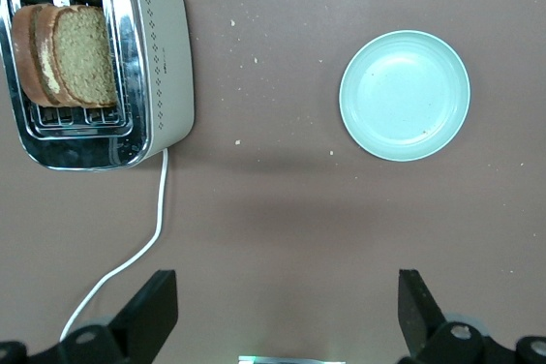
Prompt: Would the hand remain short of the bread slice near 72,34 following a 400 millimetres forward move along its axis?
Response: no

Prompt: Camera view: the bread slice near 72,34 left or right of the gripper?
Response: left

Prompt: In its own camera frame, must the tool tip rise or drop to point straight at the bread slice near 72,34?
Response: up

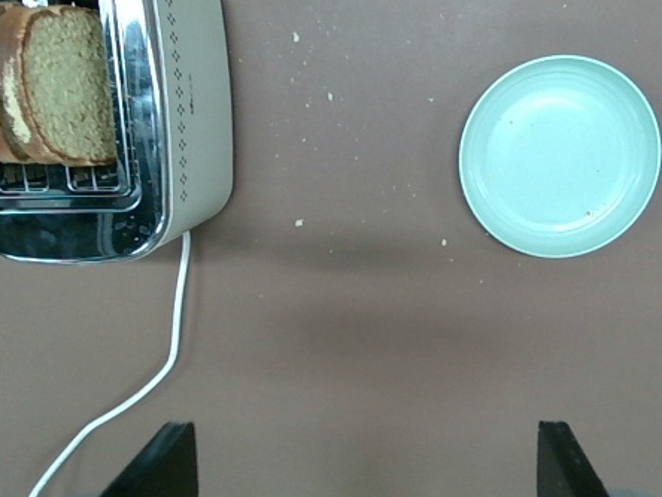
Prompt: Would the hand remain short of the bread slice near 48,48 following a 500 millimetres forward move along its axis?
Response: no

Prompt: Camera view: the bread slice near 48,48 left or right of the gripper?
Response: left

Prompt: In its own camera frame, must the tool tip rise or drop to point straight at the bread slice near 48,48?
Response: up

